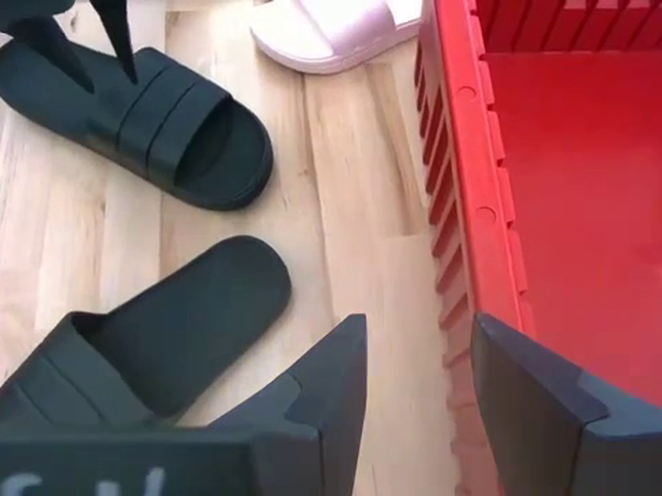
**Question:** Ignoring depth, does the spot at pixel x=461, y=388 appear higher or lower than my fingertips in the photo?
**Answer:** lower

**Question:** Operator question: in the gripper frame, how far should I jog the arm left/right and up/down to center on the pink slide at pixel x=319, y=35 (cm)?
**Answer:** left by 7.4 centimeters, up by 10.0 centimeters

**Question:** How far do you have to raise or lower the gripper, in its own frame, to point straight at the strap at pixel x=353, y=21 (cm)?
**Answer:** up by 11.1 centimeters

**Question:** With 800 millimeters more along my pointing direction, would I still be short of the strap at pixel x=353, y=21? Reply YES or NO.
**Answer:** NO

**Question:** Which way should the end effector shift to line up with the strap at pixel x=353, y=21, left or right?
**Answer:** left

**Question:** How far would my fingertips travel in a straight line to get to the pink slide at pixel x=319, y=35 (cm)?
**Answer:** roughly 41.0 centimeters

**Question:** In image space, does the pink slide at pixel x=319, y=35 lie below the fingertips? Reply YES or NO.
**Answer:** NO

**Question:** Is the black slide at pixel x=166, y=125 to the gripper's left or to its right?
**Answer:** left

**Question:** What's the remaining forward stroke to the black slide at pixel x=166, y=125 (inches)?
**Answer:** roughly 10.9 inches

